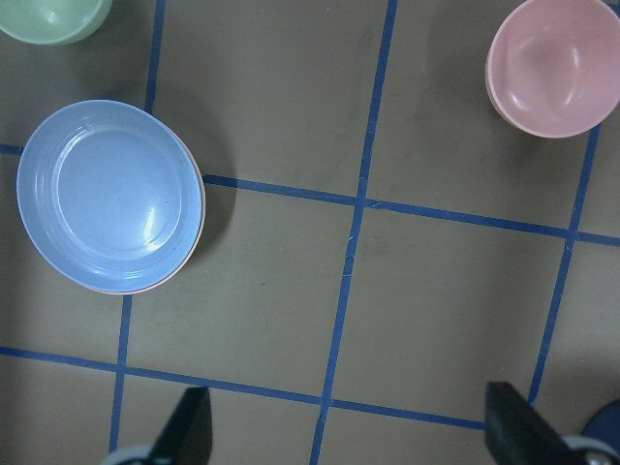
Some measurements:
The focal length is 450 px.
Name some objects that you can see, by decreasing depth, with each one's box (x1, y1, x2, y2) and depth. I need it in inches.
1. blue plate: [17, 101, 204, 294], 19.7 in
2. green bowl: [0, 0, 112, 46], 18.9 in
3. pink bowl: [485, 0, 620, 138], 18.4 in

